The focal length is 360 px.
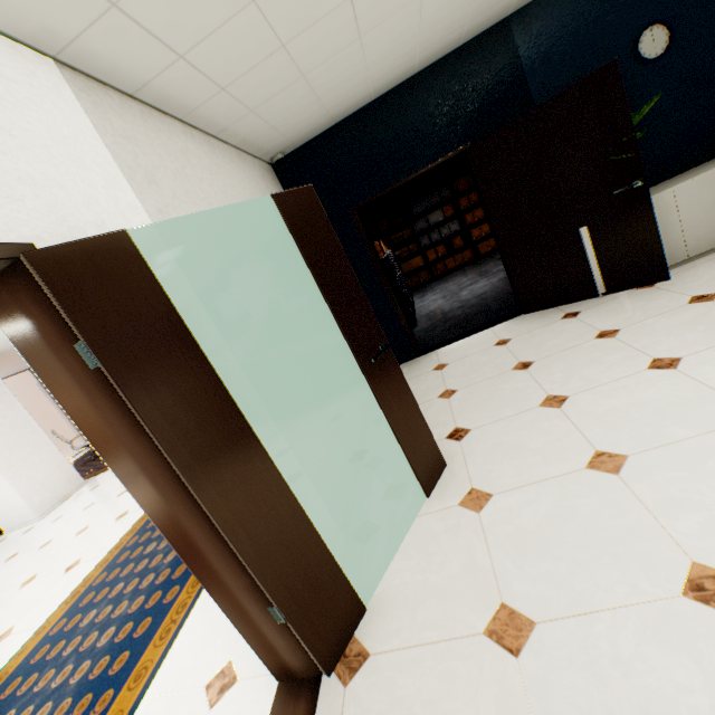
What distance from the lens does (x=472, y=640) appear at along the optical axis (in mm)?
1499

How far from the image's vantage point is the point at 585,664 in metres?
1.27

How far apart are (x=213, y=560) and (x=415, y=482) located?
1.50m

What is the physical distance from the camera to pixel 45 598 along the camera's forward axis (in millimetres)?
3619

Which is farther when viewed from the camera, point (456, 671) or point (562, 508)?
point (562, 508)

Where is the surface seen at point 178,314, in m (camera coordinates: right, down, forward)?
(-0.71, -0.17, 1.41)

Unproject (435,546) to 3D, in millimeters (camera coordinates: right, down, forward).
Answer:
(436, 1062, 2006)

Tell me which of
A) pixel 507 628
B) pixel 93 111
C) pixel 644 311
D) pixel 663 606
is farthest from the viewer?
pixel 644 311

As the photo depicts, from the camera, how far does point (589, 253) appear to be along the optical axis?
381cm

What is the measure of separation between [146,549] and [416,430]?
3.07m

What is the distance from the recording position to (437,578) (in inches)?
72.0

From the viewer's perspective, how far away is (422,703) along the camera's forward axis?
1.38 metres

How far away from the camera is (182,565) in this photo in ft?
9.78

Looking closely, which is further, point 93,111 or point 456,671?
point 93,111

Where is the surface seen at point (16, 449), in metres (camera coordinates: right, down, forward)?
(-6.18, 1.67, 6.48)

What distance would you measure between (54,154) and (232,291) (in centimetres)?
105

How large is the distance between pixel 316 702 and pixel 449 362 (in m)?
3.33

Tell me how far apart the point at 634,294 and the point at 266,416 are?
383 cm

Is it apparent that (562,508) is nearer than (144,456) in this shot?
No

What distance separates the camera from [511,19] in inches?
143

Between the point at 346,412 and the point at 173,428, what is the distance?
84.5 inches

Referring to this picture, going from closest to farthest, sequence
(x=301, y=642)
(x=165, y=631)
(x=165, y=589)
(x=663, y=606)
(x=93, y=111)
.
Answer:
(x=663, y=606), (x=301, y=642), (x=93, y=111), (x=165, y=631), (x=165, y=589)

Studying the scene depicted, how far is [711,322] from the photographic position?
267cm
